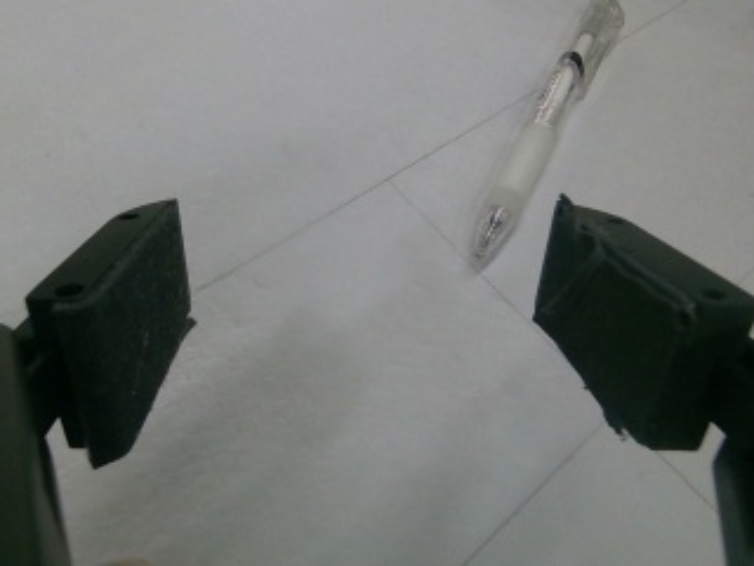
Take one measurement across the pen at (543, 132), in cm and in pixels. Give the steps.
Real span ≈ 1.3 cm
Edge pixels: (524, 123), (557, 140)
Span in pixels = √((557 - 524)² + (140 - 123)²) = 37 px
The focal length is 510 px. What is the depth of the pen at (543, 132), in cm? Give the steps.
Depth = focal length × real span / span in pixels = 510 × 1.3 / 37 = 17.9 cm
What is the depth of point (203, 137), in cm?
16.7
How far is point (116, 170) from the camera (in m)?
0.158
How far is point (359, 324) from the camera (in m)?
0.140
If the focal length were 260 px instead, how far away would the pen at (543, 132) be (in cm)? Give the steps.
Depth = focal length × real span / span in pixels = 260 × 1.3 / 37 = 9.1 cm
